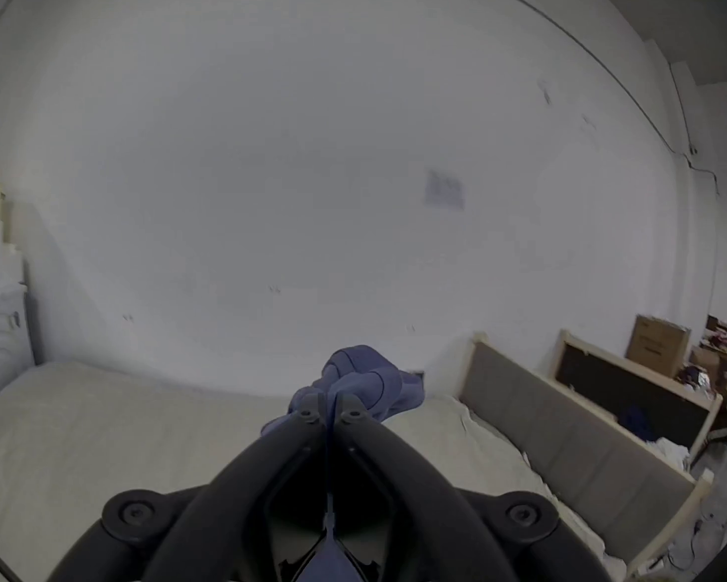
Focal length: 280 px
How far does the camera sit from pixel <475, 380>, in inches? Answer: Around 47.5 inches.
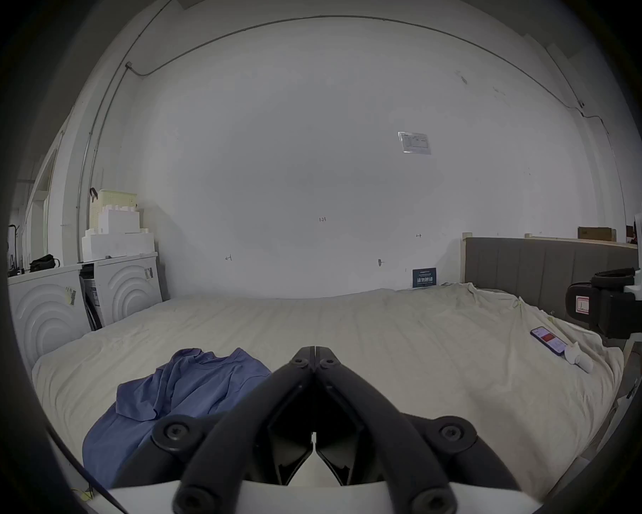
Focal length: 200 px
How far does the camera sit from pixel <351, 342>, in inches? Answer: Around 23.6 inches.
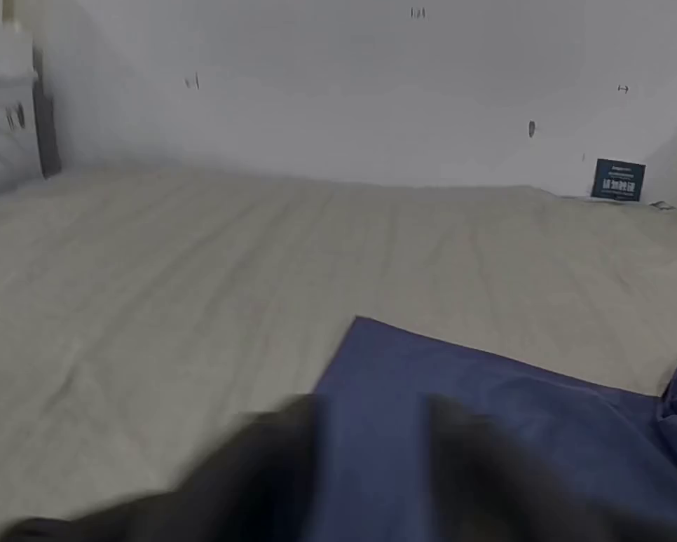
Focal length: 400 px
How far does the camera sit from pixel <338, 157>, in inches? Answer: Around 42.2 inches.
